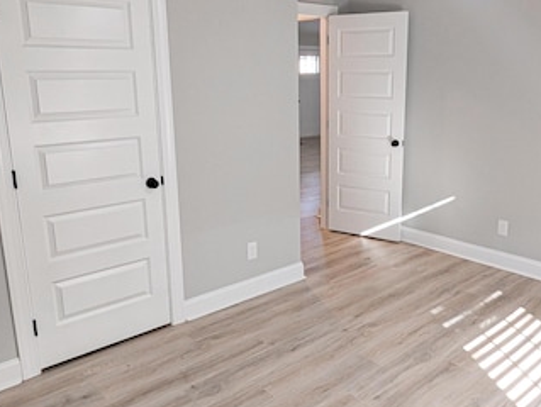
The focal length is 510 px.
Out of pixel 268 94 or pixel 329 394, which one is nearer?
pixel 329 394

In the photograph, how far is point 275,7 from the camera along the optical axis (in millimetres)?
3485

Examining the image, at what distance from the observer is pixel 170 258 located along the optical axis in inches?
131

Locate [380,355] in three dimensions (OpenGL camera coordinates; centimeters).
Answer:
(66, -88, -295)

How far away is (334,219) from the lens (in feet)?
17.2

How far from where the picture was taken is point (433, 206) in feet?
15.0

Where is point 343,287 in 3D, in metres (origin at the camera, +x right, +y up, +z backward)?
(0.58, -0.64, -3.89)

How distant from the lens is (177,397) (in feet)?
8.83

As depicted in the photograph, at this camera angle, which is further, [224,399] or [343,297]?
[343,297]

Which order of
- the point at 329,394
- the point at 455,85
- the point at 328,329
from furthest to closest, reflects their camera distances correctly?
the point at 455,85, the point at 328,329, the point at 329,394

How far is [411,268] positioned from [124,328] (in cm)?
228

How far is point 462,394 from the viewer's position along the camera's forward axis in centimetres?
255

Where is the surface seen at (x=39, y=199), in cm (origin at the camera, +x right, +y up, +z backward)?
(-118, 3, -281)

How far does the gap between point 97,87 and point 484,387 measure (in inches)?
103

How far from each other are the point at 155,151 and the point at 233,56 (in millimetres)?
813

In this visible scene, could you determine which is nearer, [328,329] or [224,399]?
[224,399]

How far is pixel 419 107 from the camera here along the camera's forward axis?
14.7 feet

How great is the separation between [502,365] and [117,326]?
2.26 metres

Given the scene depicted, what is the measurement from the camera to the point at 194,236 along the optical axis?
3420 millimetres

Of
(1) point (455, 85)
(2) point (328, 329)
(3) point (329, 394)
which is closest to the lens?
(3) point (329, 394)

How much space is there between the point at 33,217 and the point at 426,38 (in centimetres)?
336

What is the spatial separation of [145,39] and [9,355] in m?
1.84

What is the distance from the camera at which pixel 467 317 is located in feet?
10.9
